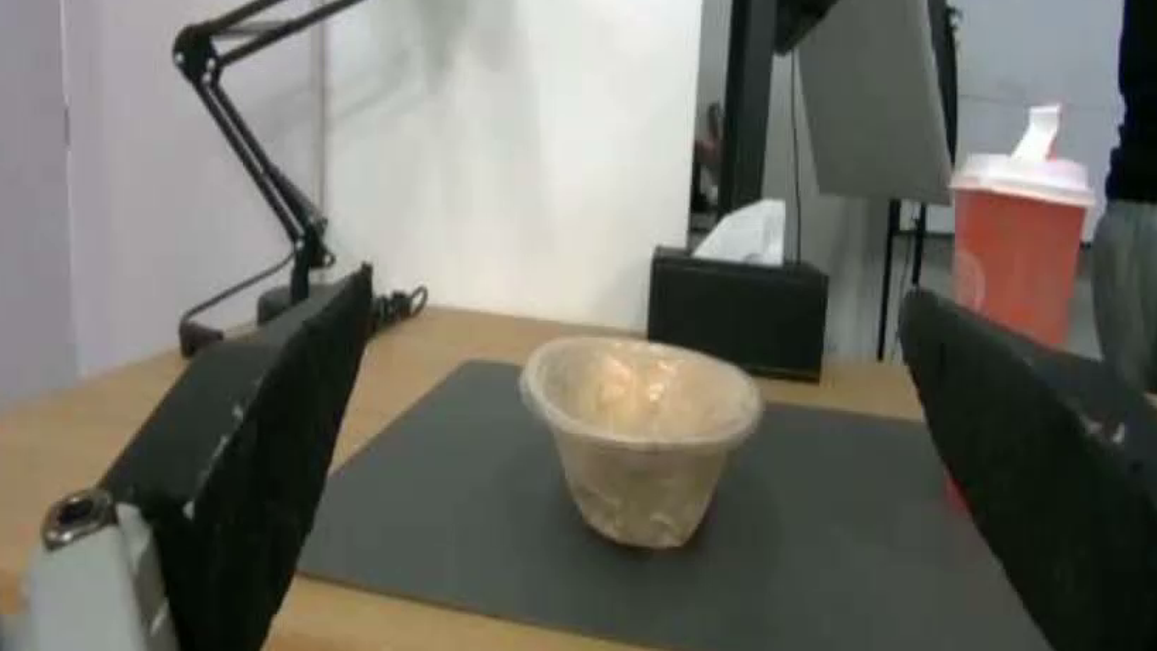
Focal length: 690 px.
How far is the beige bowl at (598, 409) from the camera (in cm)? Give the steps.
Physical size ≈ 13.1 cm
Opposite edges: (526, 367), (717, 479)
Apparent size = √((717 - 526)² + (479 - 367)²) = 221 px
Distance from the camera = focal length · physical size / apparent size = 690 · 13.1 / 221 = 40.9 cm
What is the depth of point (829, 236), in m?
2.87
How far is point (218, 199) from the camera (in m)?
0.99
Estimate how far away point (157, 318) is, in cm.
102.5
